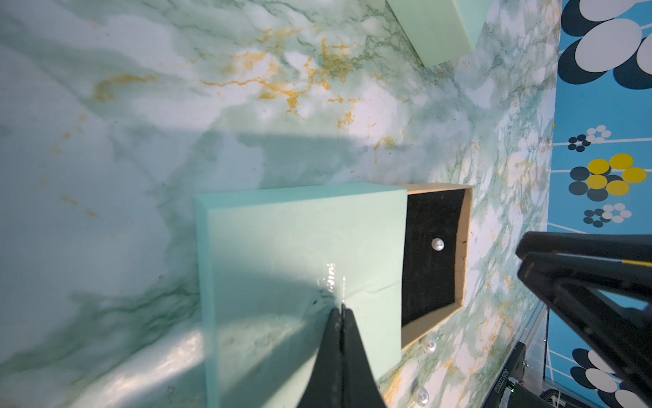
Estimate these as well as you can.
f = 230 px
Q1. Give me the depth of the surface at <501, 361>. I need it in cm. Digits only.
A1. 36.9

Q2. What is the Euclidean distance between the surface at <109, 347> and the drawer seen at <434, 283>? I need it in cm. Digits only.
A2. 17.2

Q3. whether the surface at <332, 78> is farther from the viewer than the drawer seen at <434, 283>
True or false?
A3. False

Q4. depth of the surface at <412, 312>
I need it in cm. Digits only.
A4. 15.1

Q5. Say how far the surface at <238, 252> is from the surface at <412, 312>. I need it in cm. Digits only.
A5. 12.8

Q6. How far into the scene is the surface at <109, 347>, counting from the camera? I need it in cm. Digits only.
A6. 8.0

